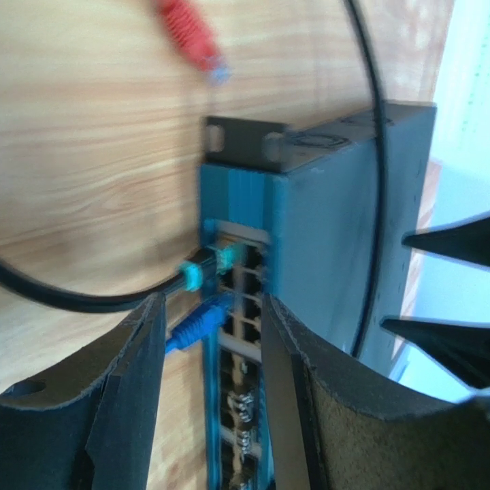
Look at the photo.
Query: Do the gripper's fingertips sit within 2 cm of the black-cabled plug at pixel (195, 275), measured in a straight line? Format: JSON
Result: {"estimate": false}
Query: Can you tell me whether the blue plug at pixel (195, 327) is within 13 cm of the gripper's fingertips in a straight line? Format: JSON
Result: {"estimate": true}
